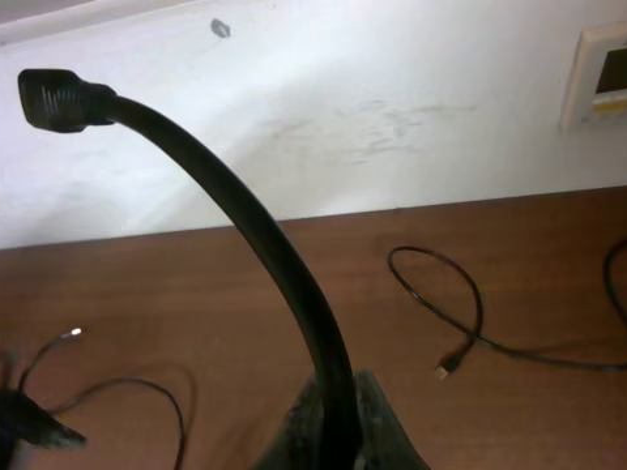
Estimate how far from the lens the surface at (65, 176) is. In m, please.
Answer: About 0.660 meters.
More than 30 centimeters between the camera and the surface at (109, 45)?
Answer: yes
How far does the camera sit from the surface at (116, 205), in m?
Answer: Roughly 0.717 meters.
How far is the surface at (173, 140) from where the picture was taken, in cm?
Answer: Looks like 9.4 centimeters.
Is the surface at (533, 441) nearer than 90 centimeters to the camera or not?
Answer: yes
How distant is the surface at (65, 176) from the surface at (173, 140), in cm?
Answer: ~66.3 centimeters
